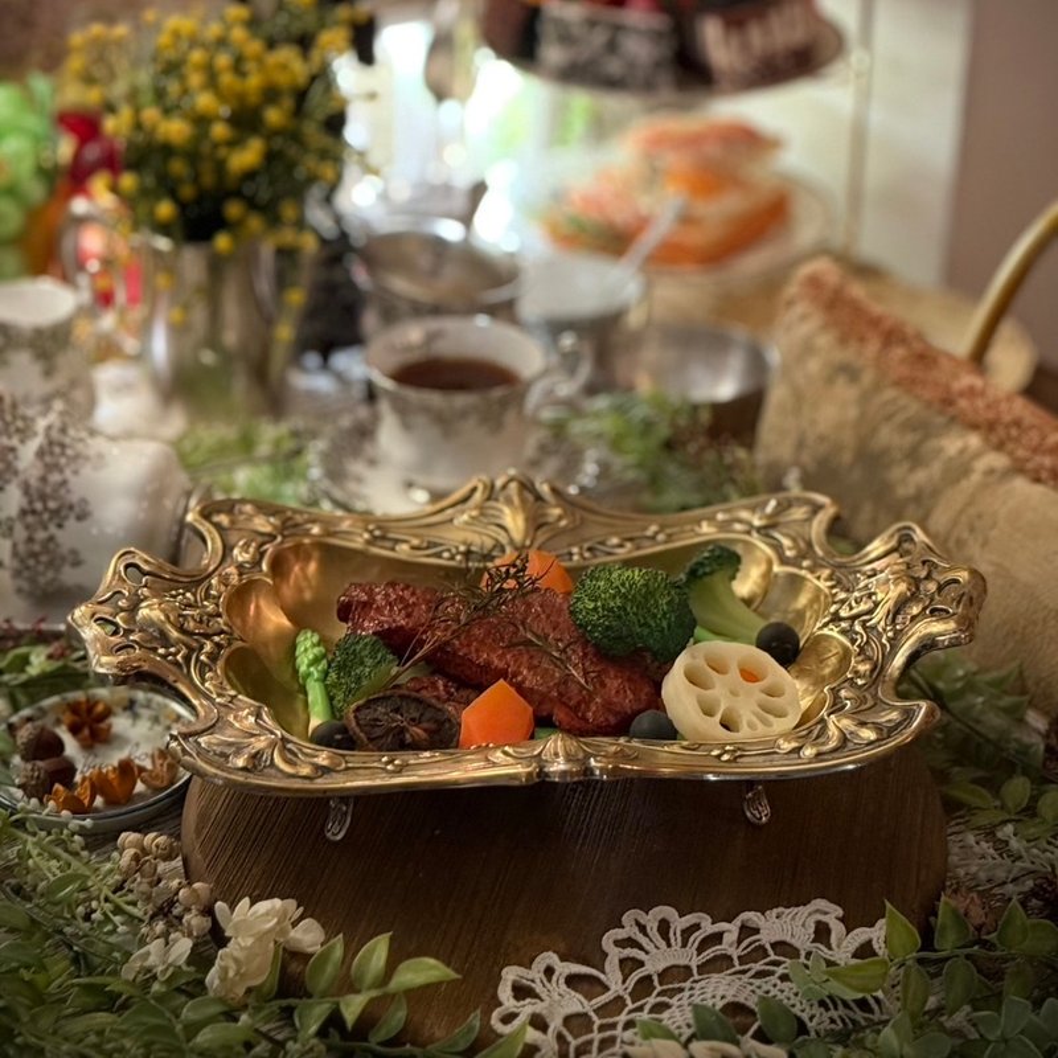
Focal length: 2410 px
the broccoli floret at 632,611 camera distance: 96.7 centimetres.
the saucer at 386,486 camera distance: 123.6 centimetres.
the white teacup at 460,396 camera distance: 118.3 centimetres.
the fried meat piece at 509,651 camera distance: 96.8 centimetres.
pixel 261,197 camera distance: 127.5 centimetres.
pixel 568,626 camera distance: 98.1 centimetres.
